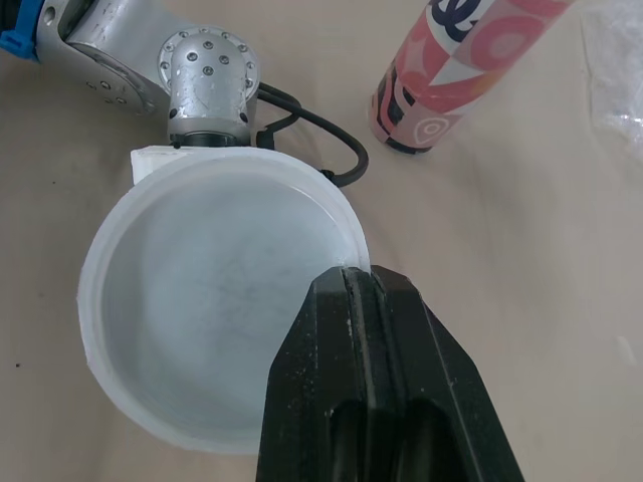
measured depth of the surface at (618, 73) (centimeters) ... 39
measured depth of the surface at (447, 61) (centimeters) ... 23
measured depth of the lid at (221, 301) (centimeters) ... 10
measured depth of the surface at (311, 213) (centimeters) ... 10
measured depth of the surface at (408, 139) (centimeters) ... 29
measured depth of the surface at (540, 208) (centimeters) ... 33
